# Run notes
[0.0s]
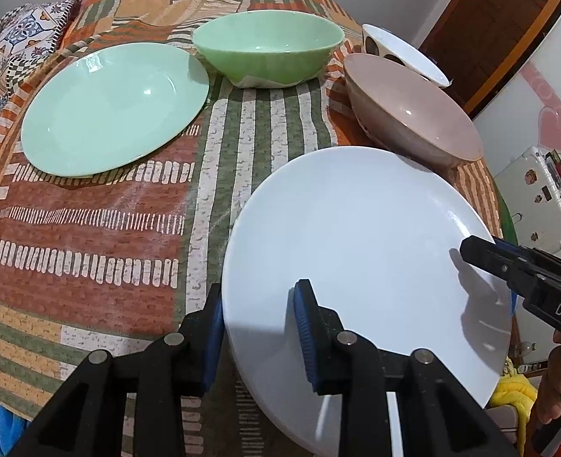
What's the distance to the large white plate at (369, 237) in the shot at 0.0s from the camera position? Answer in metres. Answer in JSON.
{"result_m": 0.152}
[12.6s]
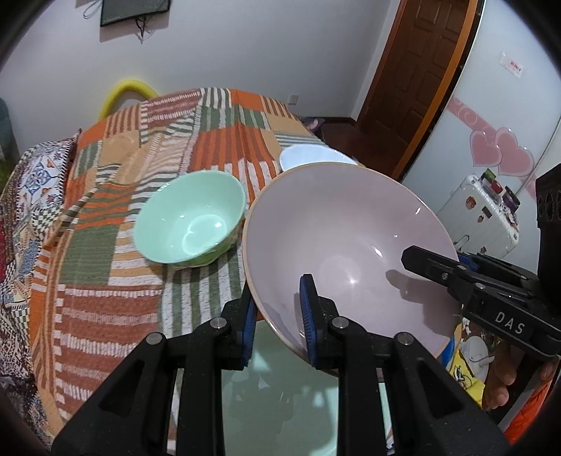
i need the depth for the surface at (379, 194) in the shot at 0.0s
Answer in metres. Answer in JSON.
{"result_m": 0.164}
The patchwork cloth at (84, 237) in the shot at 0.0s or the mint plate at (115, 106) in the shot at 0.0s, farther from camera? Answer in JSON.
{"result": "mint plate"}
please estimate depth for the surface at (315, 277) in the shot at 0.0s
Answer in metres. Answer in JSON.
{"result_m": 0.131}
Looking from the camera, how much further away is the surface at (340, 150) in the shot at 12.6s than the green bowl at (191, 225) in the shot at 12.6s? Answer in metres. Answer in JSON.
{"result_m": 1.435}
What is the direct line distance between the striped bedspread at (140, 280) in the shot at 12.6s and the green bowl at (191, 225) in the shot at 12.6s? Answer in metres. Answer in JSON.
{"result_m": 0.103}
